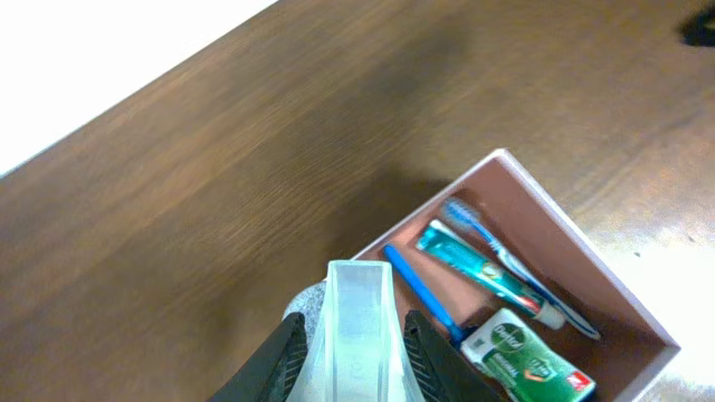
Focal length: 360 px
> Pixel (294, 155) is how far from the camera? No need to be exact. Answer in a sentence.
It's roughly 40 centimetres from the lens.
> depth from camera for pixel (72, 332)
No need to be exact. Tell me briefly.
35 centimetres, roughly.
> Which is the more faraway one, pixel (219, 57) or pixel (425, 213)? Tell me briefly.
Pixel (219, 57), I'd say.
> Checking: how far is pixel (425, 213) from pixel (131, 252)? No need to be exact. Answer in a sentence.
The distance is about 30 centimetres.
